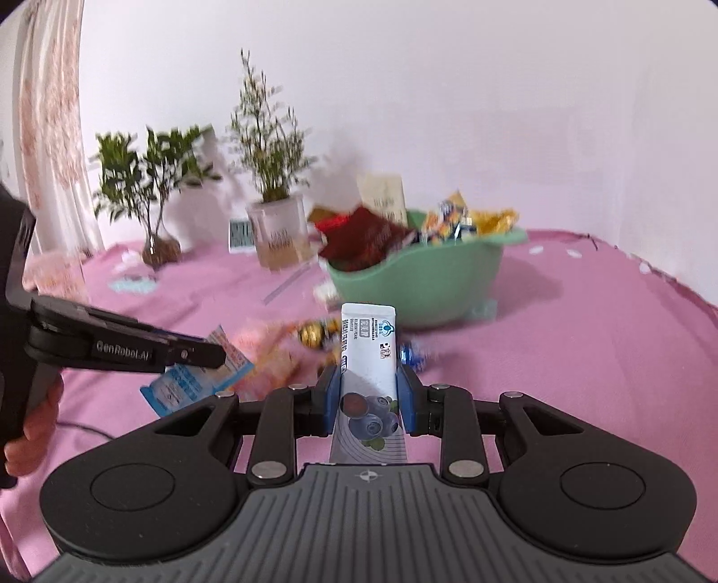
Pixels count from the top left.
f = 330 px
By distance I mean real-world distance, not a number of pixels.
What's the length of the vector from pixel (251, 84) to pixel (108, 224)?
0.824m

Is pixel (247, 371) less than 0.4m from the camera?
yep

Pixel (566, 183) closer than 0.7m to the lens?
yep

